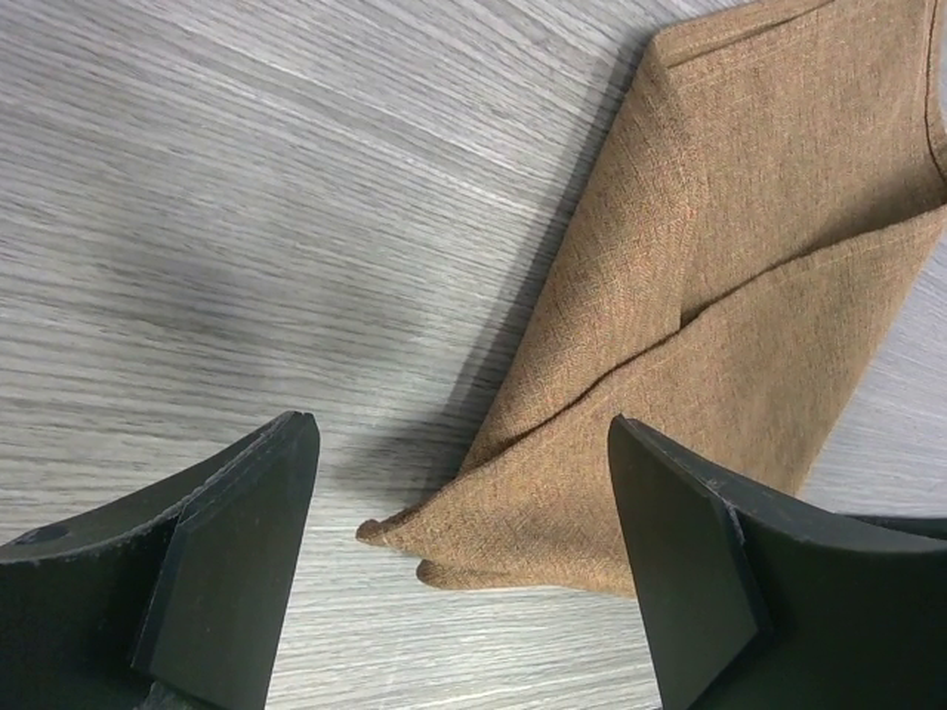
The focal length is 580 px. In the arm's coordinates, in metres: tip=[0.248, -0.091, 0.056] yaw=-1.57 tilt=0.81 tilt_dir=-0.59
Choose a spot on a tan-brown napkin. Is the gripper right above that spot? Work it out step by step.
Tan-brown napkin: at (755, 230)
Going straight down, the gripper lands at: (392, 386)
Offset right in the image ≈ 0.174 m
Offset up in the image ≈ 0.050 m
Image right, in the arm's axes = (cos(yaw), sin(yaw)) = (cos(-1.57), sin(-1.57)) = (0.001, -1.000)
Image up, in the arm's axes = (-sin(yaw), cos(yaw)) = (1.000, 0.001)
Move = offset right × image right + offset up × image up = 0.174 × (0.001, -1.000) + 0.050 × (1.000, 0.001) = (0.050, -0.174) m
New position = tip + move = (0.248, -0.091) + (0.050, -0.174) = (0.298, -0.265) m
Distance to move = √(0.050² + (-0.174)²) = 0.181 m
Lined up (within 0.02 m)? 0.181 ≥ 0.02, so no
